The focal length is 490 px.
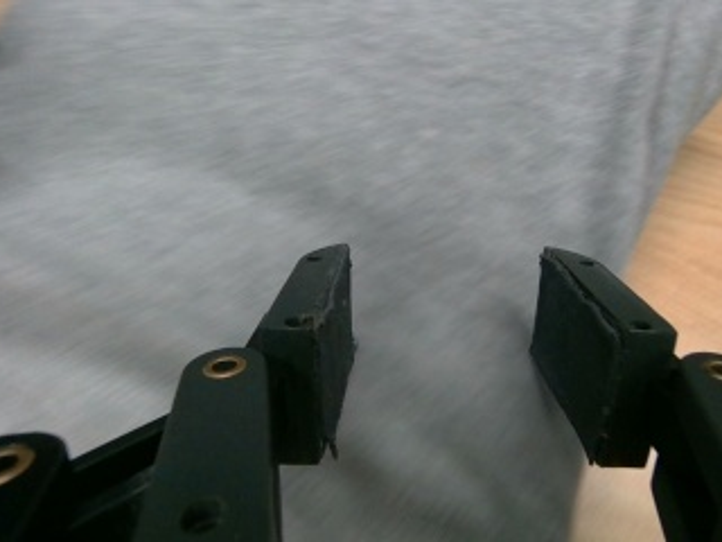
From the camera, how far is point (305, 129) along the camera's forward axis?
0.163 m

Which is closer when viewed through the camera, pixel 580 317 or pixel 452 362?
pixel 580 317

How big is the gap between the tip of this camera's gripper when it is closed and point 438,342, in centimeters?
1.9

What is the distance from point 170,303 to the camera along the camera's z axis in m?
0.136

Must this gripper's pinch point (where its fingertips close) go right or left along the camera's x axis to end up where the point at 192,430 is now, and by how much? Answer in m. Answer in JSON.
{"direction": "left", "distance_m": 0.038}

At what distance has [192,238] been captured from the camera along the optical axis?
0.145m

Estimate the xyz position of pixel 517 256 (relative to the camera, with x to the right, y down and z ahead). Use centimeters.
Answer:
(4.1, -0.4, 12.6)

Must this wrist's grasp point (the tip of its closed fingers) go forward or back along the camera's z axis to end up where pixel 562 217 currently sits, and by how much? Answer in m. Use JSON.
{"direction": "forward", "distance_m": 0.021}

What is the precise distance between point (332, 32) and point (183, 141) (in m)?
0.071

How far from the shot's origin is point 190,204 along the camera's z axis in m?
0.151

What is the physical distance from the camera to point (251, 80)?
176mm

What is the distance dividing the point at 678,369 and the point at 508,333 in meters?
0.048

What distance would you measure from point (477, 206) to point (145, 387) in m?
0.101

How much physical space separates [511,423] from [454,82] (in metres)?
0.120

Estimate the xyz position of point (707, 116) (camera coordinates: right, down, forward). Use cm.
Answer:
(12.2, -5.5, 16.1)

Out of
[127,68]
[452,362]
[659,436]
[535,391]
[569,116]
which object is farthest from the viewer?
[127,68]

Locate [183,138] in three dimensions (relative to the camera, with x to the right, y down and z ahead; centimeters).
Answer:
(-5.7, -4.3, 16.4)

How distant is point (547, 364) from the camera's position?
9.4cm

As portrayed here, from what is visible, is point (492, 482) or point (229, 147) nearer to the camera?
point (492, 482)

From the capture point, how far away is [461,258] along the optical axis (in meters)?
0.125

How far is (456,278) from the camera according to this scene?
0.121 m

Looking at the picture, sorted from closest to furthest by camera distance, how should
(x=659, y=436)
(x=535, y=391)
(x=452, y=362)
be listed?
(x=659, y=436), (x=535, y=391), (x=452, y=362)

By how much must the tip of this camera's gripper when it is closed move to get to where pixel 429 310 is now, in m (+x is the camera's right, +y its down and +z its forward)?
(-0.001, 0.004, 0.013)

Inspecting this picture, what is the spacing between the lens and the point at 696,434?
57mm

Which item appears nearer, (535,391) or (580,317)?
(580,317)

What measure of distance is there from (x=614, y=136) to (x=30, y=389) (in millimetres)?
179

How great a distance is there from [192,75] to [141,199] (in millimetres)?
54
